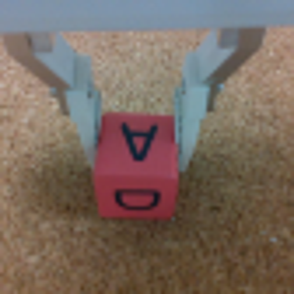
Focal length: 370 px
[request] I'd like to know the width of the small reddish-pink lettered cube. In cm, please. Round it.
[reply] 3cm.
